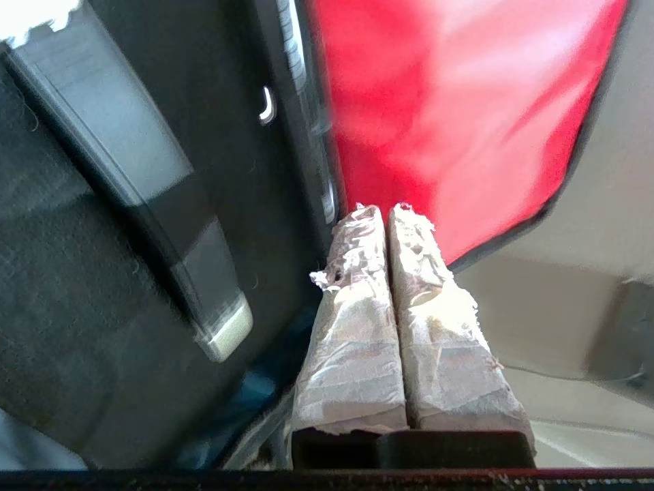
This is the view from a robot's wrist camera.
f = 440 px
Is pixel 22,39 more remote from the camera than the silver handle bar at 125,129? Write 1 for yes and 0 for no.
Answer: 0
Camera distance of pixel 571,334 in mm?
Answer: approximately 470 mm
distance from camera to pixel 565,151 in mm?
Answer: approximately 286 mm
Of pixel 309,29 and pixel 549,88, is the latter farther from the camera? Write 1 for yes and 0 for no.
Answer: 1
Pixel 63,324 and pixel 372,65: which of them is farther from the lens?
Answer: pixel 372,65
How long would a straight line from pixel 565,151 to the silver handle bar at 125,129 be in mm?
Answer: approximately 265 mm
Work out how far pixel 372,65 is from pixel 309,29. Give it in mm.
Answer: approximately 34 mm
